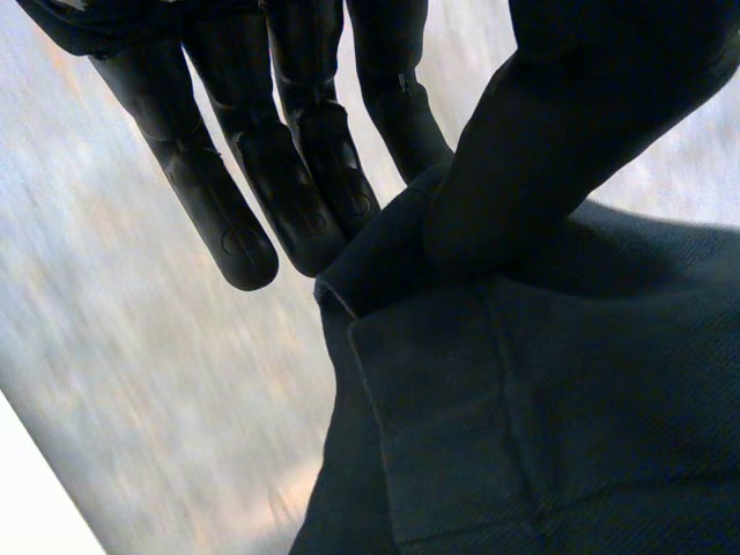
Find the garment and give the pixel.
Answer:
(520, 405)

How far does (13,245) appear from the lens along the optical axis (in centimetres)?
49.1

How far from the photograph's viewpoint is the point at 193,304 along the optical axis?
52.9 centimetres

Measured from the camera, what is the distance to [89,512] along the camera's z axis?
20.51 inches

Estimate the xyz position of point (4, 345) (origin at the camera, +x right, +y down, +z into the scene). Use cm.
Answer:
(-40.4, 7.0, 49.5)

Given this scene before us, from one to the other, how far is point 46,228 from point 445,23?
0.53 metres

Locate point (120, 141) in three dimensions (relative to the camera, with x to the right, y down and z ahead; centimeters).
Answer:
(-28.0, -15.7, 50.4)

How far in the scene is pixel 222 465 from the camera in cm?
54.6

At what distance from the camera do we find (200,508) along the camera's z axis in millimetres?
545

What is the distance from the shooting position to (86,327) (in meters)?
0.51

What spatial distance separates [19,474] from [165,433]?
0.14 meters

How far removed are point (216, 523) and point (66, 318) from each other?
0.984 ft

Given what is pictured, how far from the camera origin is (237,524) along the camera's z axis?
0.56 meters

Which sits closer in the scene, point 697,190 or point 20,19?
point 20,19

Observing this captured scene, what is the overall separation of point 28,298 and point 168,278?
0.15 metres

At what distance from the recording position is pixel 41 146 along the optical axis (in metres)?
0.49
